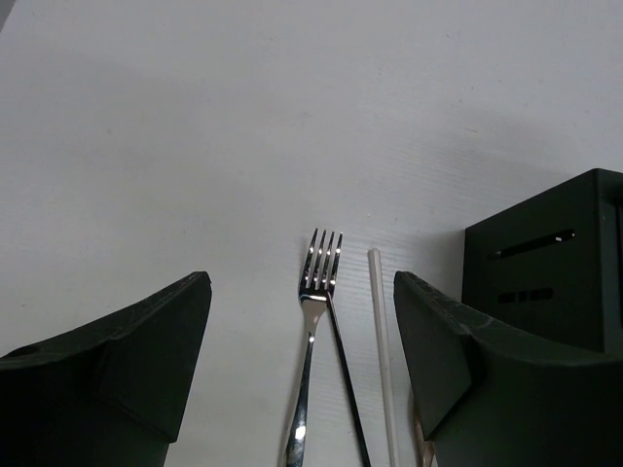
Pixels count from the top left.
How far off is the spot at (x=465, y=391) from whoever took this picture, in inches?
3.1

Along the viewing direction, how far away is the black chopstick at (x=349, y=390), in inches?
10.7

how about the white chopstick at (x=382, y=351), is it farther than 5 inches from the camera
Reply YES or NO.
YES

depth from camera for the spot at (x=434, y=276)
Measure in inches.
11.9

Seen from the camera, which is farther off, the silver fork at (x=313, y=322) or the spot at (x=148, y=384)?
silver fork at (x=313, y=322)

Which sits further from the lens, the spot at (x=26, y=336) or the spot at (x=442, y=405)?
spot at (x=26, y=336)

